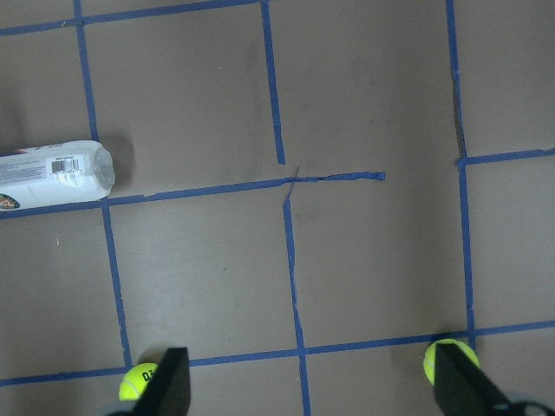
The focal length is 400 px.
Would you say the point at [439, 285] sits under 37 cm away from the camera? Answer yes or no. no
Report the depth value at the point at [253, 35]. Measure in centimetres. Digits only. 52.2
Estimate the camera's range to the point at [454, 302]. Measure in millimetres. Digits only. 559
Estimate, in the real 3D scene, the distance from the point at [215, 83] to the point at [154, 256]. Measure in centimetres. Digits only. 24.7
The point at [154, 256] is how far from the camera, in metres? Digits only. 0.555
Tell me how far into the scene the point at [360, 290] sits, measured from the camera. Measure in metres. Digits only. 0.558
